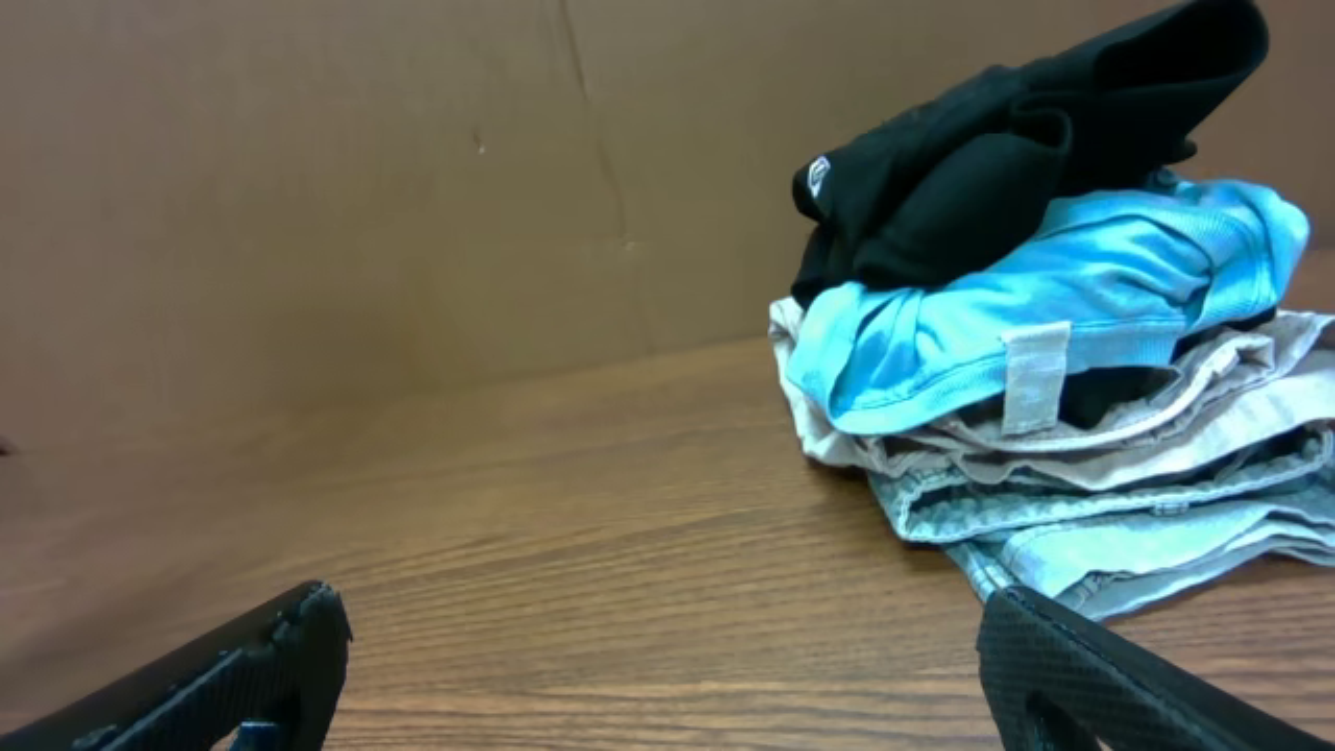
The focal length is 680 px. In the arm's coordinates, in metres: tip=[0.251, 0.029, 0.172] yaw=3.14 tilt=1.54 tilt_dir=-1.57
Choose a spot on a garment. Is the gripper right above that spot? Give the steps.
Garment: pixel (925, 197)
Going straight down, the gripper lands: below the image
Gap right in the image ~ 0.117 m
Gap up in the image ~ 0.241 m
Image right, in the arm's axes = (cos(yaw), sin(yaw)) = (cos(3.14), sin(3.14)) = (-1.000, 0.002)
Image up, in the arm's axes = (-sin(yaw), cos(yaw)) = (-0.002, -1.000)
Move = gap right * image right + gap up * image up = 0.117 * (-1.000, 0.002) + 0.241 * (-0.002, -1.000) = (-0.117, -0.241) m
Goal = tip + move = (0.251, 0.029) + (-0.117, -0.241) = (0.134, -0.212) m
Length of the move = sqrt((-0.117)**2 + (-0.241)**2) = 0.268 m
Lined up (within 0.02 m)? 0.268 >= 0.02, so no
